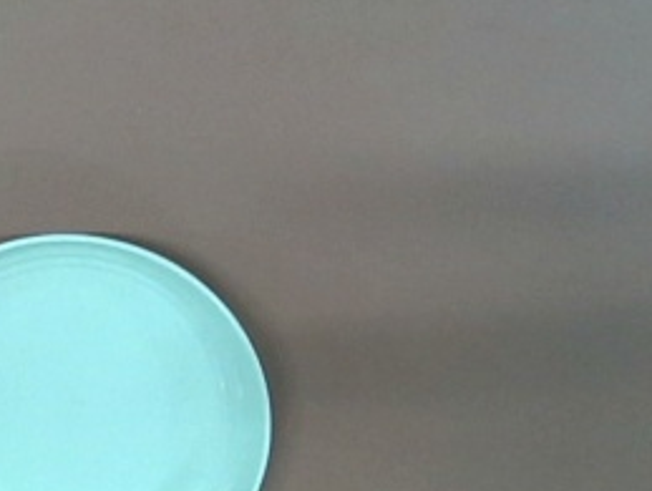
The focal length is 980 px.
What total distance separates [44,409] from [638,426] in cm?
31.0

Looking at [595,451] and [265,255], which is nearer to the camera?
[265,255]

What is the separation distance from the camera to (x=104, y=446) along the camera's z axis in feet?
1.606

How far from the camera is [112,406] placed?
485 mm

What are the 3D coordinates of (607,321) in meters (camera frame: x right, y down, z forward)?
(0.141, 0.038, 0.530)

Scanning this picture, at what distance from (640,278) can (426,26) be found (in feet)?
0.561

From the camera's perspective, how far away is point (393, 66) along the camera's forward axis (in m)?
0.479

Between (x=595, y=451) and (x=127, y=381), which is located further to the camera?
(x=595, y=451)

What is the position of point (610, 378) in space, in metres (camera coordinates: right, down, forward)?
(0.144, 0.069, 0.538)

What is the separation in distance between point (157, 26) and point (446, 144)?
15.2cm

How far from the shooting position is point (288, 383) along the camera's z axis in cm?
50.5

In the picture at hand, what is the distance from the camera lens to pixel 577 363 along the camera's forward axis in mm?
532

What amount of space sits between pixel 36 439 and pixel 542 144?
29.2 cm

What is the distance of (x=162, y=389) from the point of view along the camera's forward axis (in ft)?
1.602

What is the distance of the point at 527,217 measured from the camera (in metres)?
0.509

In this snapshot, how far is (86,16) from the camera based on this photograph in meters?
0.445

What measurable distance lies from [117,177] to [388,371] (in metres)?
0.171

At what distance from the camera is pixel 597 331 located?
53.0 cm

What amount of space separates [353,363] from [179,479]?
0.352 ft

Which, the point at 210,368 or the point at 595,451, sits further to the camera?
the point at 595,451

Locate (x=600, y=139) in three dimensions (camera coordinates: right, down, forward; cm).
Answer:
(13.2, -5.2, 50.7)
